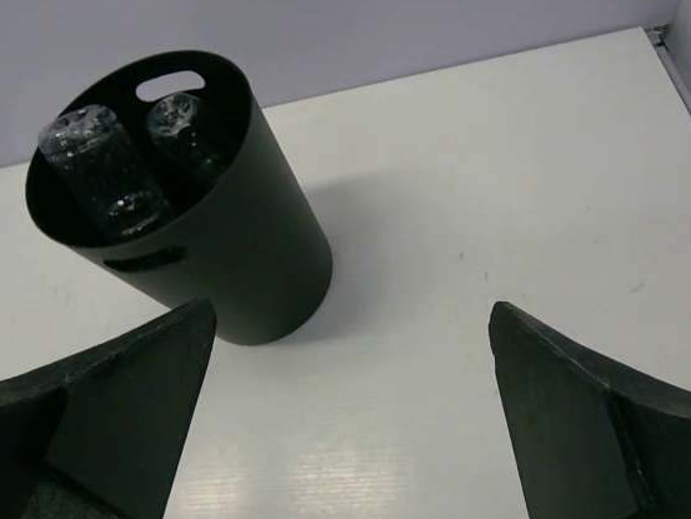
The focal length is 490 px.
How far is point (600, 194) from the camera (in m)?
0.539
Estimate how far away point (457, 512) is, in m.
0.428
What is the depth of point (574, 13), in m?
0.620
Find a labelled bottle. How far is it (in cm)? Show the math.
Location: (84, 144)
Edge pixels: (73, 194), (139, 153)
Size in the image = sqrt((139 - 73)^2 + (194 - 153)^2) = 78 px
True size: about 6.3 cm
Distance = focal length * true size / size in the image = 490 * 6.3 / 78 = 39.6 cm
